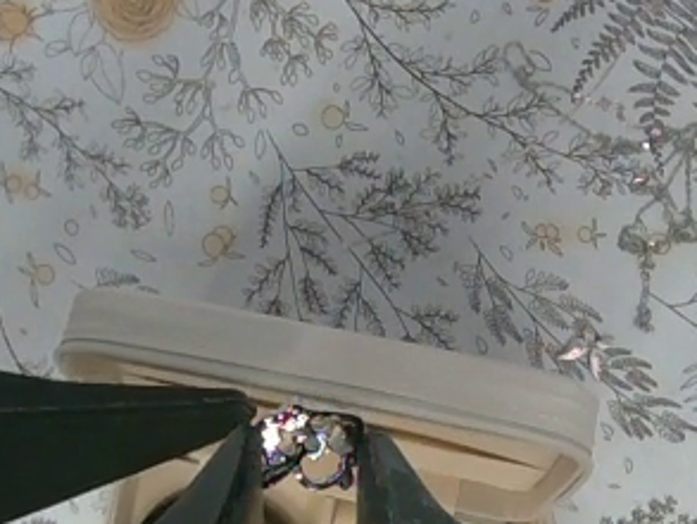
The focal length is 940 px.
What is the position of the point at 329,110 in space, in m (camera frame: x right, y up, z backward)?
(-0.008, 0.059, -0.374)

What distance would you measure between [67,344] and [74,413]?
7.9 cm

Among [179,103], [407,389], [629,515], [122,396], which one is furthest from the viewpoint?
[179,103]

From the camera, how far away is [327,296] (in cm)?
37.1

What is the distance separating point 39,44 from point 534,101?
202 millimetres

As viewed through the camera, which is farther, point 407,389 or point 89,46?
point 89,46

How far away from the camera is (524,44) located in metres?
0.37

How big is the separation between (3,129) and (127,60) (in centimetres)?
6.0

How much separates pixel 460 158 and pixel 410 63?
0.138 feet

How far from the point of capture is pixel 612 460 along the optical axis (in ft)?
1.17

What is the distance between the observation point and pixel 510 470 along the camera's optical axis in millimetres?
308

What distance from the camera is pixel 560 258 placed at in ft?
1.19

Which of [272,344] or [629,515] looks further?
[629,515]

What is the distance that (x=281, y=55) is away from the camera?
37.7cm

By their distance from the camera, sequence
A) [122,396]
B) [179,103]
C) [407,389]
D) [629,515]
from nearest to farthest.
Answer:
[122,396], [407,389], [629,515], [179,103]

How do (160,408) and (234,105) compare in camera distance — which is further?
(234,105)

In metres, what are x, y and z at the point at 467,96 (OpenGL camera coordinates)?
(0.046, 0.064, -0.369)

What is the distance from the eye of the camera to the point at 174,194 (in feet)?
1.24

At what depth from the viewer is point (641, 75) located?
0.36 m

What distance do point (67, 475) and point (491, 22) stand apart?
24.7 cm

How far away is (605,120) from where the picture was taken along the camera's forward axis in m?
0.36

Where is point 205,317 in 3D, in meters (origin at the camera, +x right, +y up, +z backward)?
(-0.040, -0.016, -0.258)

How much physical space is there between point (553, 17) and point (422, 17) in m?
0.05
